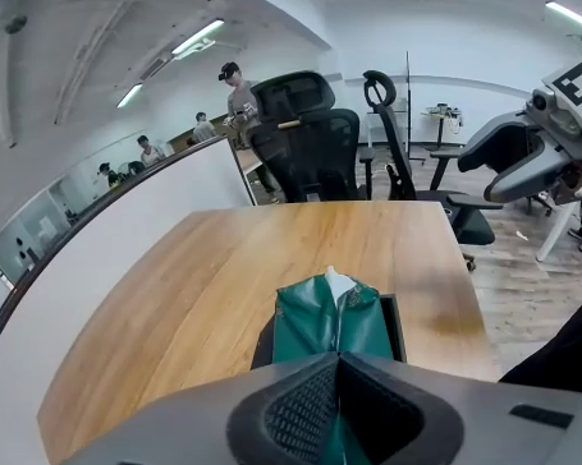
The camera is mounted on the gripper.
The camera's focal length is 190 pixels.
camera proximity the point at (349, 96) vs the tissue pack seen at (329, 316): the tissue pack seen at (329, 316)
camera depth of the point at (394, 289): 28.5cm
depth of the point at (450, 289): 24.3cm
the point at (475, 224) range from camera: 70.6cm
distance from camera to the point at (457, 179): 197.6cm
depth reading for the point at (377, 279): 31.4cm
distance between the tissue pack seen at (329, 316) and the point at (377, 279): 23.6cm
the point at (243, 170) depth estimate: 147.7cm
